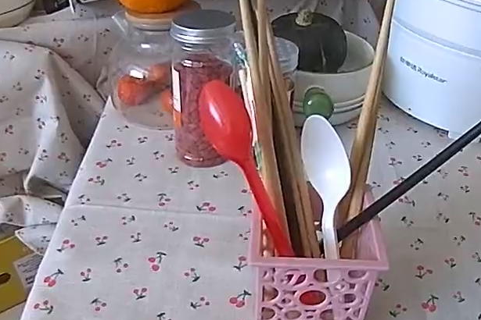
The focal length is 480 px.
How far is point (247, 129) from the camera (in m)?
0.239
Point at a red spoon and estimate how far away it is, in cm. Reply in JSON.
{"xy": [224, 118], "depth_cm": 23.4}
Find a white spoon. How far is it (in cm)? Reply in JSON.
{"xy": [324, 156], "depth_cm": 27.7}
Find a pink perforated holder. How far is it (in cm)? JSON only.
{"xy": [311, 304], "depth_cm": 26.4}
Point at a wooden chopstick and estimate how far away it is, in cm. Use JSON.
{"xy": [363, 142], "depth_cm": 27.0}
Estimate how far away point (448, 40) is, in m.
0.436
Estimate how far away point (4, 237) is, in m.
0.601
